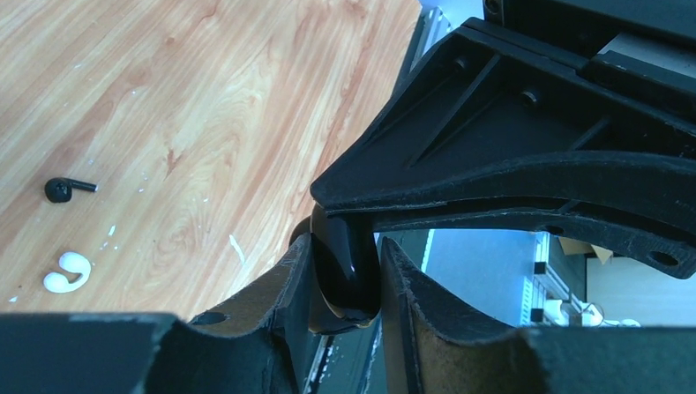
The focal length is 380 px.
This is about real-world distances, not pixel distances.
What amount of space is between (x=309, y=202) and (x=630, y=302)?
144.92 inches

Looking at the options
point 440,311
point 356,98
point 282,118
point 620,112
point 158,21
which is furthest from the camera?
point 356,98

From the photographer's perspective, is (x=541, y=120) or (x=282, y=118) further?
(x=282, y=118)

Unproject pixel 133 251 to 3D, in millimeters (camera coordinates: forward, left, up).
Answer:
(299, 169, -43)

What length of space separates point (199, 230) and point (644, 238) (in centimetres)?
31.6

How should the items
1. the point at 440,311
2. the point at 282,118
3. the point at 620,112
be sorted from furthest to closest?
the point at 282,118, the point at 620,112, the point at 440,311

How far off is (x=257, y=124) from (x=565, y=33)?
1.065 ft

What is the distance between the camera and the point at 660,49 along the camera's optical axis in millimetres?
97

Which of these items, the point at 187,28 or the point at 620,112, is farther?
the point at 187,28

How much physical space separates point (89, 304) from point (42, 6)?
0.223m

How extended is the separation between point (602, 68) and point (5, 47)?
35.2 cm

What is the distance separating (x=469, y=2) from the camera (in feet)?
2.296

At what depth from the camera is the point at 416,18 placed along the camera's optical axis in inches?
26.07

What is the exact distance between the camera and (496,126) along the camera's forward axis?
0.127 metres

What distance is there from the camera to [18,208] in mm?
255

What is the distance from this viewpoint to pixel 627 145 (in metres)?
0.104

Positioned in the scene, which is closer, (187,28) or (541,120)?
(541,120)

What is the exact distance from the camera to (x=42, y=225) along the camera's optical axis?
0.860 ft

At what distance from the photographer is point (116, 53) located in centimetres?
31.3

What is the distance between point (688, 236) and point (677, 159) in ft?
0.104

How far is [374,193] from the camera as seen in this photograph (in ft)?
0.428

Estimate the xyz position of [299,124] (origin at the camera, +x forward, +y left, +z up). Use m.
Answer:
(0.438, 0.055, 0.083)

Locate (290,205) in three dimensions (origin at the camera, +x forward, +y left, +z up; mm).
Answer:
(412, 62, -10)
